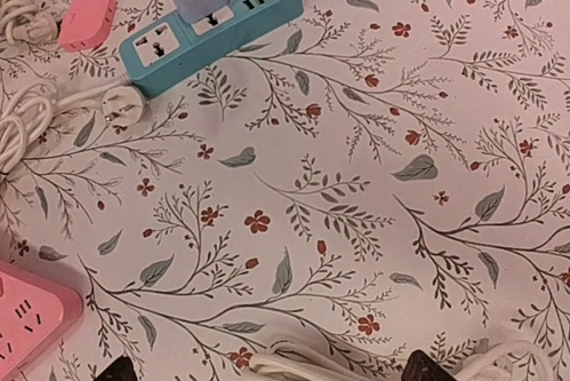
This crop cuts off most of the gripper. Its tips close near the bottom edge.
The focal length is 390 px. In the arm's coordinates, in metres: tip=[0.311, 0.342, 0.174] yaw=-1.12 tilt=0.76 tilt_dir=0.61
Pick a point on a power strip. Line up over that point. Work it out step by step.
Power strip: at (173, 49)
Going straight down, the gripper lands at: (305, 330)
Error right in the picture ≈ -0.091 m
Error up in the picture ≈ 0.209 m
Picture right, in the arm's axes = (cos(yaw), sin(yaw)) = (cos(-1.12), sin(-1.12)) = (0.436, -0.900)
Picture up, in the arm's axes = (-sin(yaw), cos(yaw)) = (0.900, 0.436)
Move = error right · picture right + error up · picture up = -0.091 · (0.436, -0.900) + 0.209 · (0.900, 0.436) = (0.148, 0.173) m
Goal = tip + move = (0.311, 0.342) + (0.148, 0.173) = (0.459, 0.515) m
Length of the move = √(0.148² + 0.173²) = 0.228 m
Lined up before the move (within 0.02 m)? 0.228 ≥ 0.02, so no
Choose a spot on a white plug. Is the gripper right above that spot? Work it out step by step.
White plug: at (123, 103)
Going straight down, the gripper lands at: (305, 330)
Error right in the picture ≈ -0.131 m
Error up in the picture ≈ 0.169 m
Picture right, in the arm's axes = (cos(yaw), sin(yaw)) = (cos(-1.12), sin(-1.12)) = (0.436, -0.900)
Picture up, in the arm's axes = (-sin(yaw), cos(yaw)) = (0.900, 0.436)
Move = error right · picture right + error up · picture up = -0.131 · (0.436, -0.900) + 0.169 · (0.900, 0.436) = (0.095, 0.192) m
Goal = tip + move = (0.311, 0.342) + (0.095, 0.192) = (0.406, 0.534) m
Length of the move = √(0.095² + 0.192²) = 0.214 m
Lined up (within 0.02 m)? 0.214 ≥ 0.02, so no
